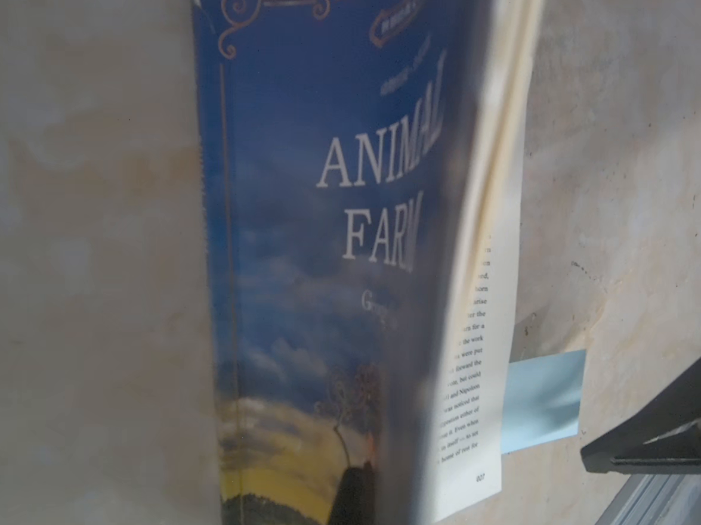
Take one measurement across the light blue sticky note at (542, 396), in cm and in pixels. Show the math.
Real size ~ 5.5 cm
Edges: (538, 445), (547, 356)
Apparent size = sqrt((547 - 538)**2 + (445 - 356)**2) = 89 px
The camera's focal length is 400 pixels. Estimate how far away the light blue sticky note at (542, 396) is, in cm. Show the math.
Distance from the camera = focal length * real size / apparent size = 400 * 5.5 / 89 = 24.7 cm
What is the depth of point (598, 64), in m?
0.233
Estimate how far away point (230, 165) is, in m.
0.121
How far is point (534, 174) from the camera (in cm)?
21.4
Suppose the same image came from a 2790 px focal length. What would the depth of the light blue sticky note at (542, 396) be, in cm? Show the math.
Distance from the camera = focal length * real size / apparent size = 2790 * 5.5 / 89 = 172.4 cm
